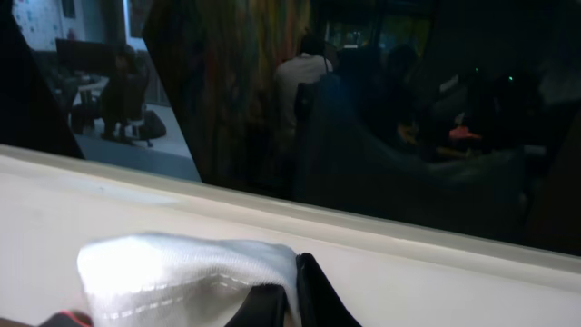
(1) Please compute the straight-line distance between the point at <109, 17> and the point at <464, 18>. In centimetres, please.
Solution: 46.8
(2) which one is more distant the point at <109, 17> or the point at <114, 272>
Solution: point at <109, 17>
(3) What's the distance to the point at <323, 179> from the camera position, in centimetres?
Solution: 44.6
